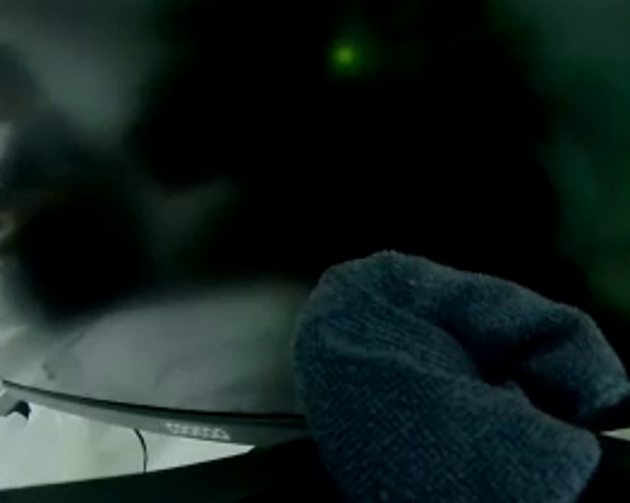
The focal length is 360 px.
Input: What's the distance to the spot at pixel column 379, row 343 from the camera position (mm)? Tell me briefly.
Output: Roughly 97 mm.
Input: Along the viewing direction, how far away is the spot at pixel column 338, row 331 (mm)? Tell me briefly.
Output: Somewhere near 102 mm.
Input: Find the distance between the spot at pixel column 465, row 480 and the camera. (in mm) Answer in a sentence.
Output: I'd estimate 68 mm.
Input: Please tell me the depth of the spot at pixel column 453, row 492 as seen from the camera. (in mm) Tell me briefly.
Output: 68 mm, roughly.
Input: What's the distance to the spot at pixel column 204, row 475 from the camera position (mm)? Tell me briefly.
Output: Close to 91 mm.
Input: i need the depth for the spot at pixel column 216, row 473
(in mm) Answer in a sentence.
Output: I'd say 92 mm.
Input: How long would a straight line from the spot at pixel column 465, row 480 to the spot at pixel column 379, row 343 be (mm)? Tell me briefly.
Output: Straight line: 42 mm.
